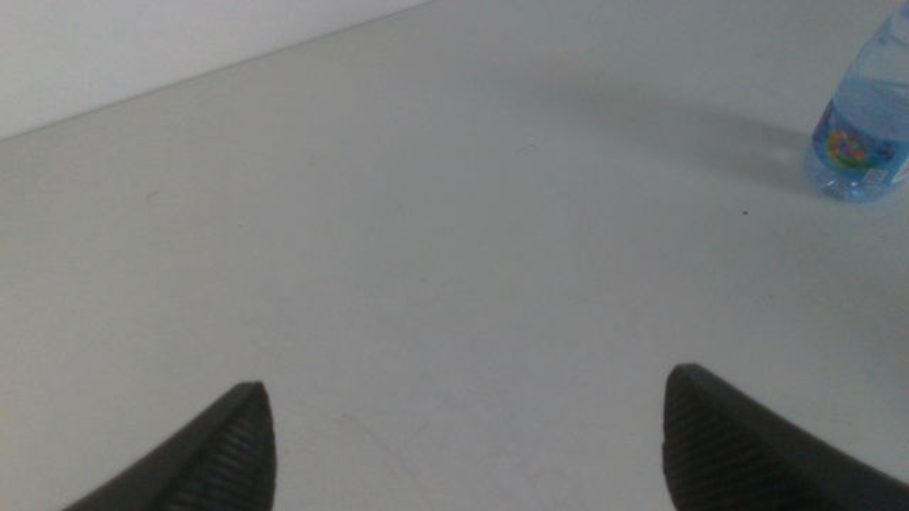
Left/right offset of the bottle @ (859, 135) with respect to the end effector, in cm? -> right: 24.0 centimetres
